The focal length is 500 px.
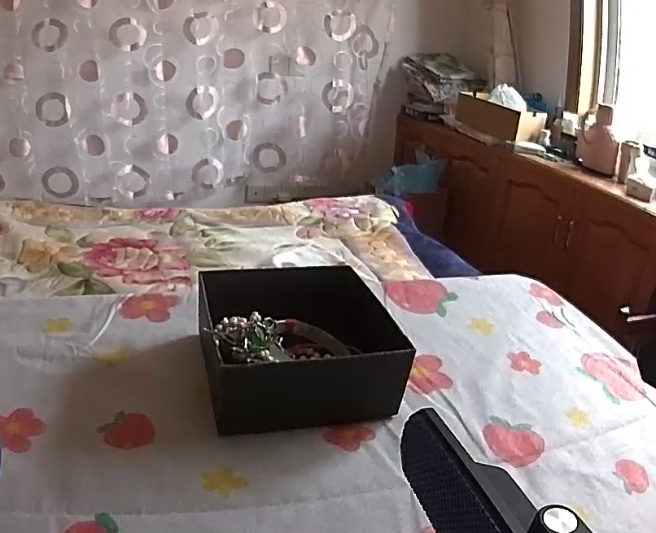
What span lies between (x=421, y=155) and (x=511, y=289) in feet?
5.75

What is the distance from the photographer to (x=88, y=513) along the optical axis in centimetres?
22.4

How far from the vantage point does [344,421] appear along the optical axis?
327 millimetres

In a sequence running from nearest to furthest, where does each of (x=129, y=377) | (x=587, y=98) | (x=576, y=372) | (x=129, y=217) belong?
(x=129, y=377)
(x=576, y=372)
(x=129, y=217)
(x=587, y=98)

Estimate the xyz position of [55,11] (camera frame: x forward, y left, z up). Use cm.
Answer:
(161.6, 103.5, 106.0)

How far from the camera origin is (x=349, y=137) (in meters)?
2.30

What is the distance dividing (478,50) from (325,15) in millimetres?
783

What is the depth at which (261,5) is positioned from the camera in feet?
6.38

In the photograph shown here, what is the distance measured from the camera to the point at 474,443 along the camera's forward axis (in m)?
0.32

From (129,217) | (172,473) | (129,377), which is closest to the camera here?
(172,473)

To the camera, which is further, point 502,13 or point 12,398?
point 502,13

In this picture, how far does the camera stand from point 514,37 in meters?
2.07

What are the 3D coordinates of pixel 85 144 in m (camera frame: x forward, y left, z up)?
(1.892, 1.005, 0.530)

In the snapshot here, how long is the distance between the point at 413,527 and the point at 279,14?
2.14 m

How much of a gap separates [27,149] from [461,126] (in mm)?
1845

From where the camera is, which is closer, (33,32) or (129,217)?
(129,217)

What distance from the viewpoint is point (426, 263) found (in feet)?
4.29

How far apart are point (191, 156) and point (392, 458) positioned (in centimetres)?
200.6

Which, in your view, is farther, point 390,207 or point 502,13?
point 502,13

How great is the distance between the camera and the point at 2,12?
1.52 metres

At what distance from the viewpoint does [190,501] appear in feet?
0.82

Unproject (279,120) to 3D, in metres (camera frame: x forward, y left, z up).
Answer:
(2.186, 0.200, 0.654)

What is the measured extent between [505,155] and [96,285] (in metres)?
1.50
